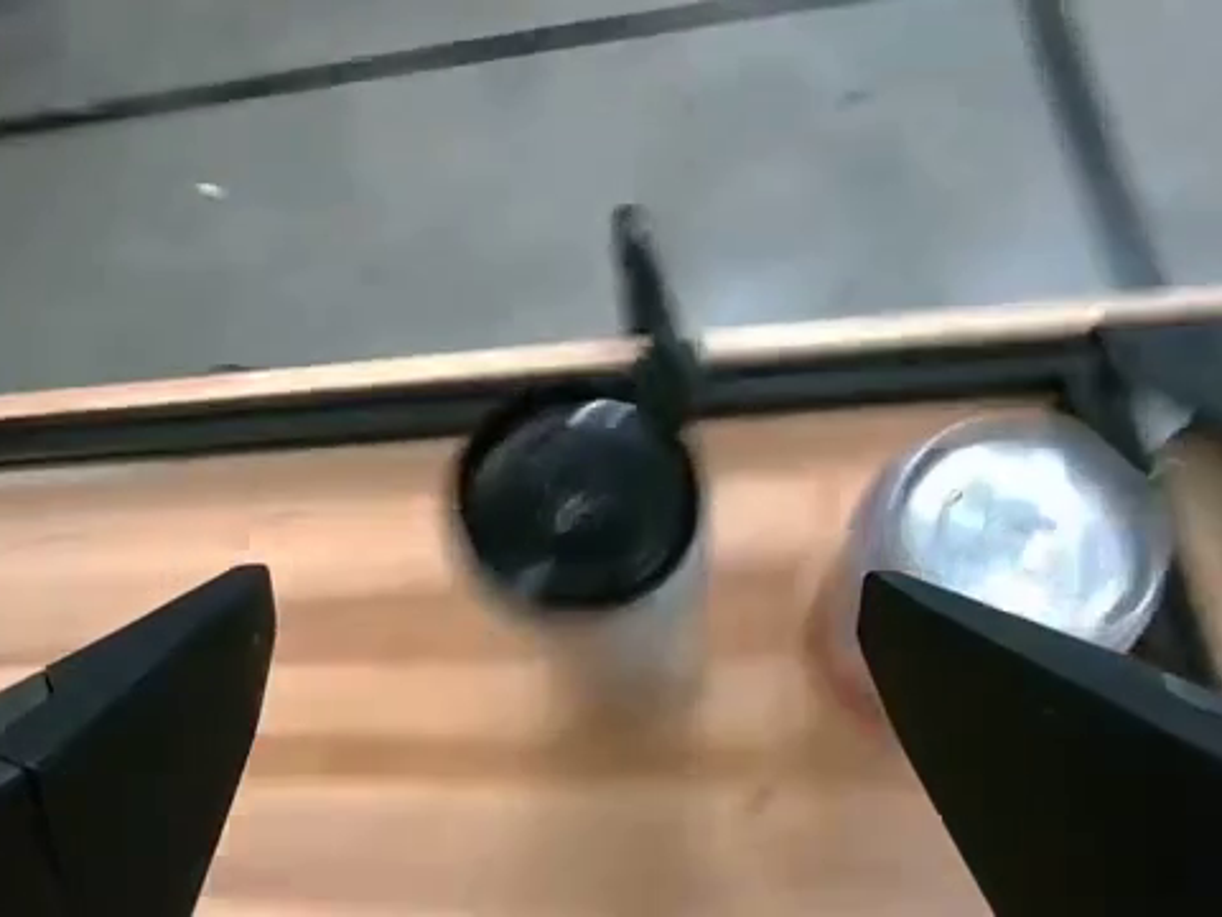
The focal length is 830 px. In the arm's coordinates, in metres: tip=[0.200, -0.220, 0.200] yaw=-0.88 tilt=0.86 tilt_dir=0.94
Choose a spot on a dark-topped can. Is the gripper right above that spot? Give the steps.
Dark-topped can: pixel (576, 497)
Spot straight below the gripper: (699, 764)
Error right in the image: about -0.011 m
Error up in the image: about 0.037 m
Image right, in the arm's axes = (cos(yaw), sin(yaw)) = (cos(-0.88), sin(-0.88)) = (0.637, -0.771)
Image up, in the arm's axes = (-sin(yaw), cos(yaw)) = (0.771, 0.637)
Move = error right * image right + error up * image up = -0.011 * (0.637, -0.771) + 0.037 * (0.771, 0.637) = (0.022, 0.032) m
New position = tip + move = (0.200, -0.220) + (0.022, 0.032) = (0.222, -0.188) m
Distance to move = sqrt(0.022^2 + 0.032^2) = 0.039 m
Lined up (within 0.02 m)? 0.039 >= 0.02, so no
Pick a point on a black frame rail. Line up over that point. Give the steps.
Black frame rail: pixel (189, 419)
Spot straight below the gripper: (699, 764)
Error right in the image: about -0.218 m
Error up in the image: about 0.154 m
Image right, in the arm's axes = (cos(yaw), sin(yaw)) = (cos(-0.88), sin(-0.88)) = (0.637, -0.771)
Image up, in the arm's axes = (-sin(yaw), cos(yaw)) = (0.771, 0.637)
Move = error right * image right + error up * image up = -0.218 * (0.637, -0.771) + 0.154 * (0.771, 0.637) = (-0.020, 0.266) m
New position = tip + move = (0.200, -0.220) + (-0.020, 0.266) = (0.180, 0.046) m
Distance to move = sqrt((-0.020)^2 + 0.266^2) = 0.267 m
Lined up already (within 0.02 m)? 0.267 >= 0.02, so no
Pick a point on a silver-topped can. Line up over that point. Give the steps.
Silver-topped can: pixel (1009, 523)
Spot straight below the gripper: (699, 764)
Error right in the image: about 0.079 m
Error up in the image: about 0.036 m
Image right, in the arm's axes = (cos(yaw), sin(yaw)) = (cos(-0.88), sin(-0.88)) = (0.637, -0.771)
Image up, in the arm's axes = (-sin(yaw), cos(yaw)) = (0.771, 0.637)
Move = error right * image right + error up * image up = 0.079 * (0.637, -0.771) + 0.036 * (0.771, 0.637) = (0.078, -0.038) m
New position = tip + move = (0.200, -0.220) + (0.078, -0.038) = (0.278, -0.258) m
Distance to move = sqrt(0.078^2 + (-0.038)^2) = 0.087 m
Lined up already (within 0.02 m)? 0.087 >= 0.02, so no
